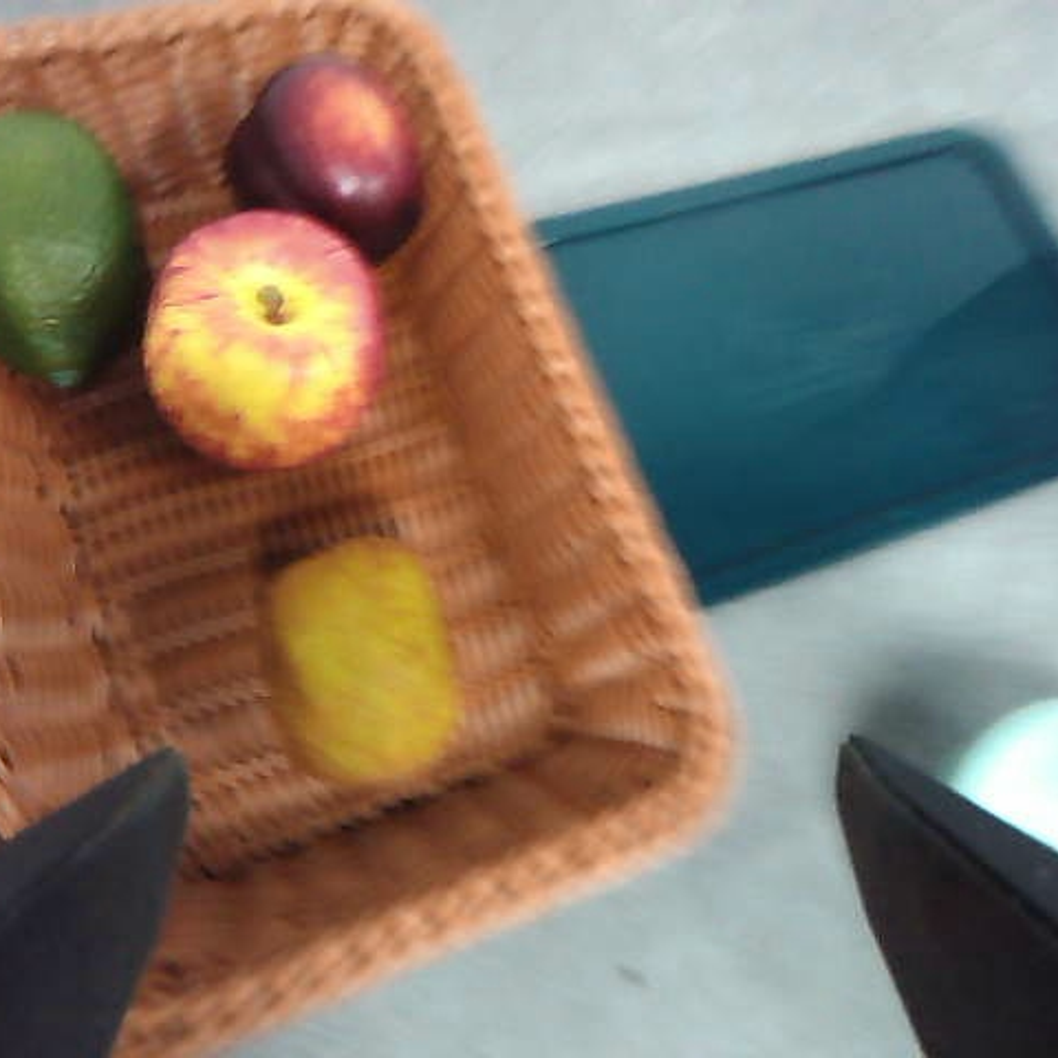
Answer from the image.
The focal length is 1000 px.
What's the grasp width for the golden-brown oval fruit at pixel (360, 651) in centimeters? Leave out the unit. 4.9
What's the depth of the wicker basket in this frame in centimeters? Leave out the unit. 31.4
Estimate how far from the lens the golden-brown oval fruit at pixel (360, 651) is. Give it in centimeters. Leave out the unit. 27.3
